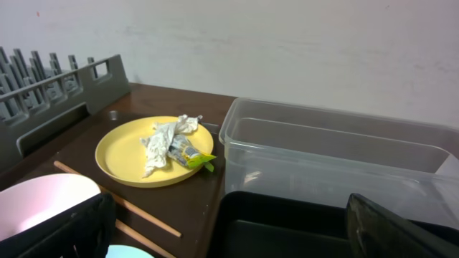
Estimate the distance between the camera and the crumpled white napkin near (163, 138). Roughly 37.2 centimetres.
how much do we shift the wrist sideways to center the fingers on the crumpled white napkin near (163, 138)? It comes to 10.3 centimetres left.
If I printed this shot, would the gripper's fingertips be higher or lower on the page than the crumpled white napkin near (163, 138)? In the shot, the gripper's fingertips appear lower than the crumpled white napkin near (163, 138).
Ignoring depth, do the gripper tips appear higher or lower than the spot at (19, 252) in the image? The gripper tips are higher in the image.
